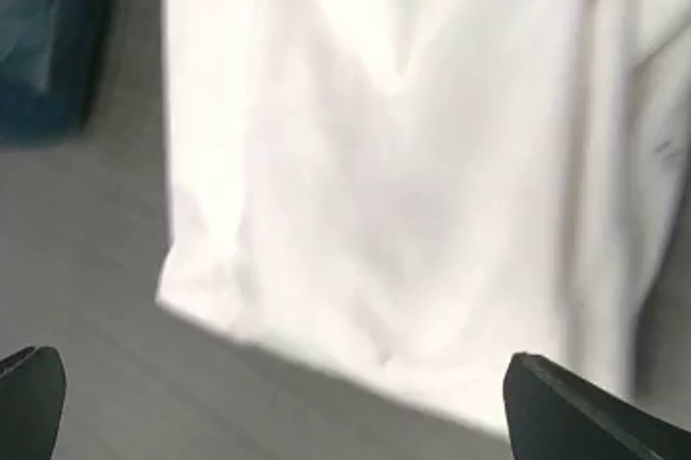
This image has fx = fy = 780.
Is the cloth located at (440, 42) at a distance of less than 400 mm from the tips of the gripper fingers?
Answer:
yes
